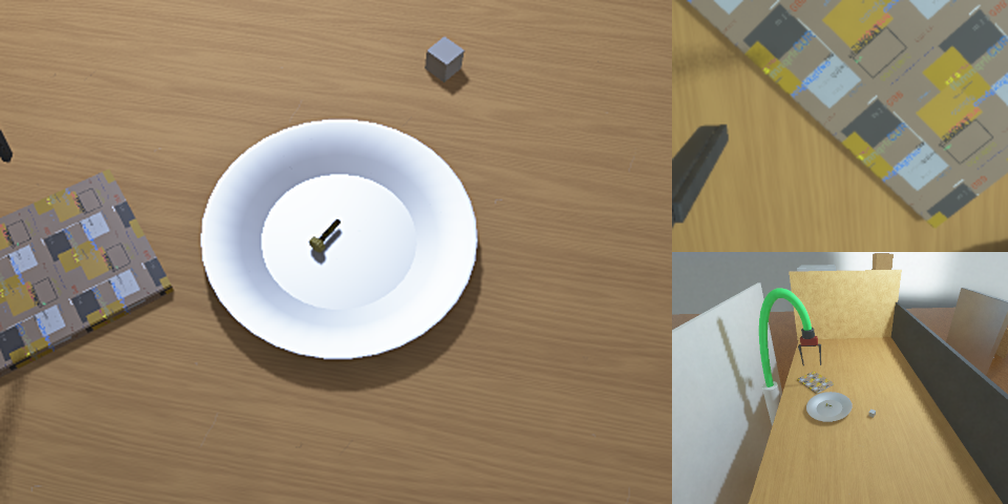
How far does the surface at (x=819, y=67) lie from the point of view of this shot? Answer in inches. Roughly 10.9 inches from the viewpoint.
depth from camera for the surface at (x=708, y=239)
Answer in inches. The camera is 13.2 inches from the surface at (x=708, y=239).
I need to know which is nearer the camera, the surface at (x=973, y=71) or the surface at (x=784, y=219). The surface at (x=973, y=71) is nearer.
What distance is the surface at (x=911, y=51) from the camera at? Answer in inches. That's 10.6 inches.
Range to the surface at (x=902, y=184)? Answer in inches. I'd estimate 11.8 inches.
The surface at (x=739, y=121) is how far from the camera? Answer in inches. I'd estimate 11.9 inches.
